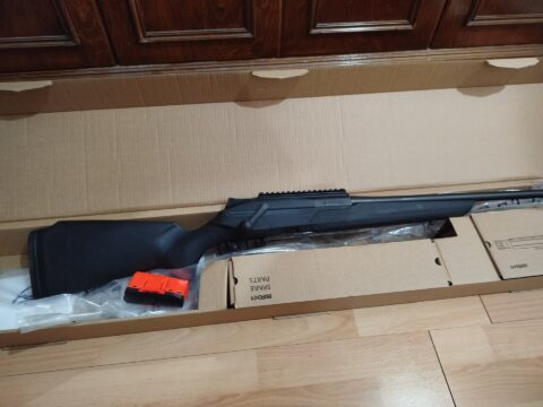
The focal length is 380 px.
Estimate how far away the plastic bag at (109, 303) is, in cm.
58.7
